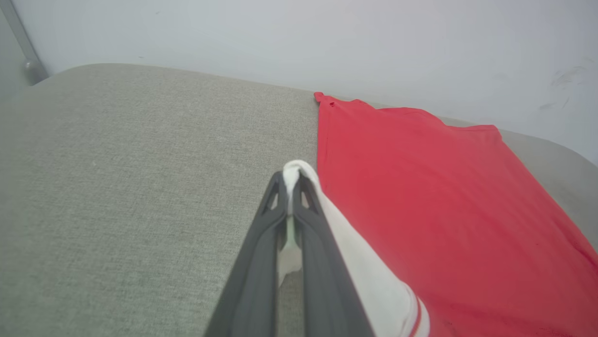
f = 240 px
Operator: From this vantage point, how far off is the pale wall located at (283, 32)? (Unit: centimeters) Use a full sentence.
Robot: As far as I can tell, the pale wall located at (283, 32) is 53.7 cm from the camera.
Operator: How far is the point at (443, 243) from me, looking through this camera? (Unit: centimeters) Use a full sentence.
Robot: From the lens, the point at (443, 243) is about 23.9 cm away.
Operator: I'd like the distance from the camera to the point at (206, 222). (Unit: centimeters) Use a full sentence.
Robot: The distance between the lens and the point at (206, 222) is 20.9 cm.
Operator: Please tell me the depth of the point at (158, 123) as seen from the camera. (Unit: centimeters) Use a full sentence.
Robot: The z-distance from the camera to the point at (158, 123) is 29.1 cm.
